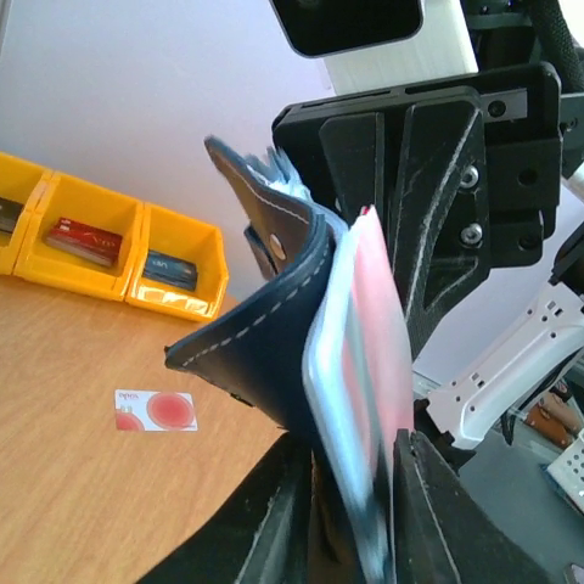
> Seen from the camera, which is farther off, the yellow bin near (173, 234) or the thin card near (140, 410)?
the yellow bin
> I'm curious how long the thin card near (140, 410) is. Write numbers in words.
eight centimetres
